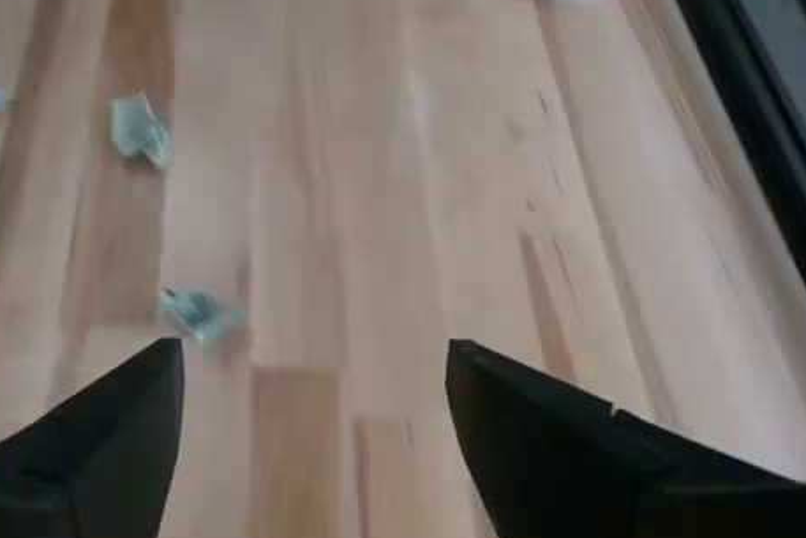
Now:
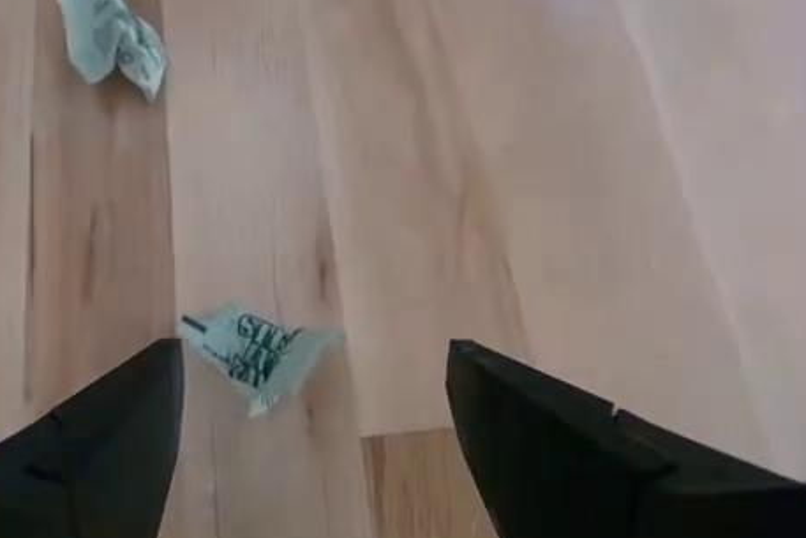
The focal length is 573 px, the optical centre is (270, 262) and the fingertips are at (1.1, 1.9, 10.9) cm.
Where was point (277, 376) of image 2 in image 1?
[210, 326]
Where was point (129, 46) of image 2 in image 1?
[152, 140]
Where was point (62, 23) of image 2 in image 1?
[110, 118]
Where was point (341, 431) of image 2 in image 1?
[242, 361]
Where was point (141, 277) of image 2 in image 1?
[140, 265]
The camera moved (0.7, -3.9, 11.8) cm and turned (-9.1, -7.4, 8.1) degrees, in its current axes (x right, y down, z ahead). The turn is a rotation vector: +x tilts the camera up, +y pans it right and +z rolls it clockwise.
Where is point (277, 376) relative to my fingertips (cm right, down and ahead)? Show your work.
Same point in image 1: (210, 326)
Lens distortion: small
Corrected for the turn = (210, 326) rotated by (9.1, 7.4, -8.1) degrees = (287, 237)
Disparity in y = 237 - 376 = -139 px
Pixels from centre = 237 - 262 = -25 px
Depth = (focal length * move down - pixels from centre * move ahead) / disparity = (573 * (-3.9) - (-25) * 11.8) / (-139) = (-2234.7 - (-295)) / (-139) = -1939.7 / (-139) = 14.0 cm
Right of the camera = (x - centre x) * depth / focal length = (277 - 270) * 14.0 / 573 = 0.2 cm
Down from the camera = (y - centre y) * depth / focal length = (376 - 262) * 14.0 / 573 = 2.8 cm
Offset = (right, down, depth) - fingertips = (0.2, 2.8, 14.0) - (1.1, 1.9, 10.9) = (-0.9, 0.9, 3.1) cm
Would the fingertips close on that exact spot? no
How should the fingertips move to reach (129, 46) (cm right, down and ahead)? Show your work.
Same point in image 1: (152, 140)
Lens distortion: small
Corrected for the turn = (152, 140) rotated by (9.1, 7.4, -8.1) degrees = (201, 58)
Disparity in x = 201 - 129 = 72 px
Pixels from centre = 201 - 270 = -69 px
Depth = (focal length * move right - pixels from centre * move ahead) / disparity = (573 * 0.7 - (-69) * 11.8) / 72 = (401.1 - (-814.2)) / 72 = 1215.3 / 72 = 16.9 cm
Right of the camera = (x - centre x) * depth / focal length = (129 - 270) * 16.9 / 573 = -4.2 cm
Down from the camera = (y - centre y) * depth / focal length = (46 - 262) * 16.9 / 573 = -6.4 cm
Offset = (right, down, depth) - fingertips = (-4.2, -6.4, 16.9) - (1.1, 1.9, 10.9) = (-5.3, -8.3, 6.0) cm
Would the fingertips close on that exact spot? no
